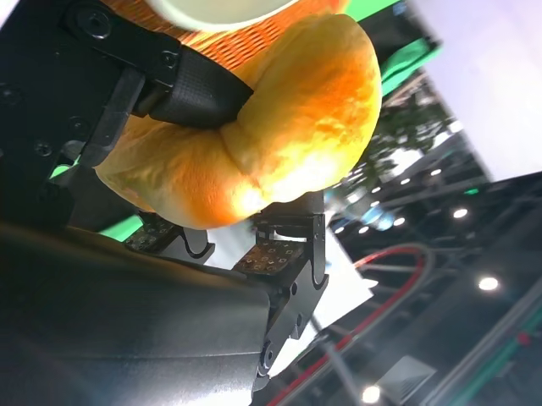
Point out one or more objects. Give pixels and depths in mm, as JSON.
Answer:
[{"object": "pale panel", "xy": [499, 76], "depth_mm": 2173}]

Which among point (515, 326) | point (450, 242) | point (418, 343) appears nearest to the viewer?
point (515, 326)

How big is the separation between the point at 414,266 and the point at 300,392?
7.610 ft

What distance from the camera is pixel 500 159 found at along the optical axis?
8.086 feet

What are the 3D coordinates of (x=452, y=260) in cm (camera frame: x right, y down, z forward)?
(228.9, 76.0, 422.3)

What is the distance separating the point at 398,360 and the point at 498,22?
3.02m

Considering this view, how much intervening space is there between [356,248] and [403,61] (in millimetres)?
4535

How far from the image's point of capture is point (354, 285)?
2.04 meters

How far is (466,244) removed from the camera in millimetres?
4323

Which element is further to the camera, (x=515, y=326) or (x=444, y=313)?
(x=444, y=313)

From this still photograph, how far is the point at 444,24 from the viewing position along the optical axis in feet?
7.54

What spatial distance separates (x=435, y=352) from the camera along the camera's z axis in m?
3.12

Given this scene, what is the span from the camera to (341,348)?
13.033 feet

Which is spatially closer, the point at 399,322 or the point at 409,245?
the point at 399,322

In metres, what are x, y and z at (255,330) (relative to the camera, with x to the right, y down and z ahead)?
(-0.005, 0.030, 0.076)

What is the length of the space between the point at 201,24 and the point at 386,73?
3.054 ft

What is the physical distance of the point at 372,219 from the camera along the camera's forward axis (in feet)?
4.09

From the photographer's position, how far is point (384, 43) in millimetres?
1025
